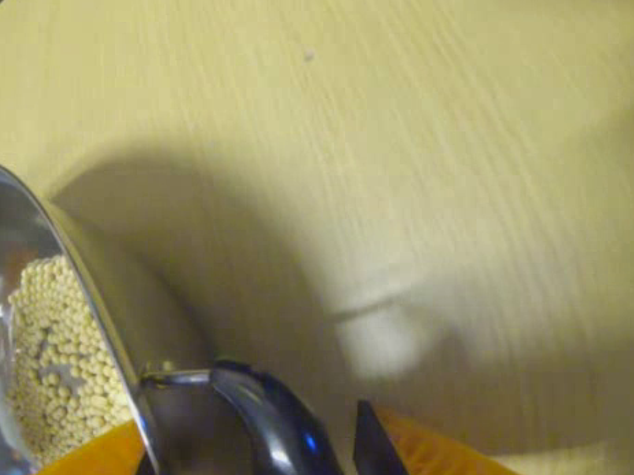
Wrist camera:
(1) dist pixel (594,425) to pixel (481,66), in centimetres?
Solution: 15.4 cm
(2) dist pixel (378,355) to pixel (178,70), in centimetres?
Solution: 18.6 cm
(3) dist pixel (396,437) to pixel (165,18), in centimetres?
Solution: 26.5 cm
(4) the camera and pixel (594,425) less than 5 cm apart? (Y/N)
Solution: N
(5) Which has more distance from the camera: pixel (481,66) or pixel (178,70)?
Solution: pixel (178,70)
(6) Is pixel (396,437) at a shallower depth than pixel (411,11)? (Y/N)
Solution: Y
